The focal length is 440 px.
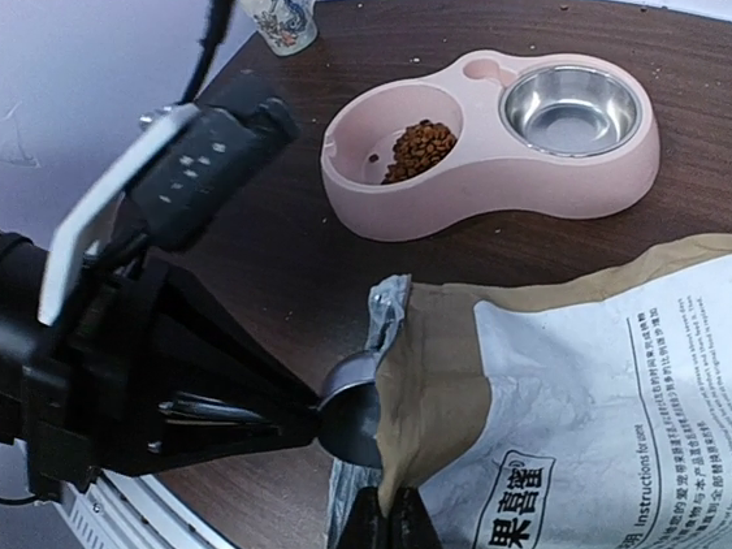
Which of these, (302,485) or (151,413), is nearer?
(151,413)

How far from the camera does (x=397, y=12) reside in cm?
55.9

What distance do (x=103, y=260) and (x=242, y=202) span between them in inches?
13.89

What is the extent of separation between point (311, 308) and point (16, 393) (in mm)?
270

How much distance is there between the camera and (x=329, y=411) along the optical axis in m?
0.17

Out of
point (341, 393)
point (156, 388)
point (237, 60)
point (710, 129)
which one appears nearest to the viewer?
point (156, 388)

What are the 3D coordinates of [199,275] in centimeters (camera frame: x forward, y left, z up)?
(44.1, 17.4, -0.1)

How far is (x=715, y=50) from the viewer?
0.34 m

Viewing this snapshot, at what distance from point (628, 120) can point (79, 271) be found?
37.4cm

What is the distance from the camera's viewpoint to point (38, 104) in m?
0.47

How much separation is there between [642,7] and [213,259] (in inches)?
23.57

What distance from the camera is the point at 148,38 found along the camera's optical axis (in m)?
0.58

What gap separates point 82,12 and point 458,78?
55.1cm

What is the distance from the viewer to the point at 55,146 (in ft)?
1.68

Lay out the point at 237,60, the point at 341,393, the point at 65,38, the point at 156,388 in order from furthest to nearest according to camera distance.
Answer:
the point at 237,60
the point at 65,38
the point at 341,393
the point at 156,388

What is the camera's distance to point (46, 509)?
1.223 ft

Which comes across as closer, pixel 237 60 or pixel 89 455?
pixel 89 455

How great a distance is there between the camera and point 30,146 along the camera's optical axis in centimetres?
47.9

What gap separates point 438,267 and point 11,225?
22.74 inches

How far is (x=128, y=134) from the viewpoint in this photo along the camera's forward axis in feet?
2.00

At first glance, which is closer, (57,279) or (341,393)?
(57,279)

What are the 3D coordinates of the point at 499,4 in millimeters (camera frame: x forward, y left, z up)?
(490, -174, 357)

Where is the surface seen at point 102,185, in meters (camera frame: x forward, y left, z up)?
(0.102, 0.071, 0.023)
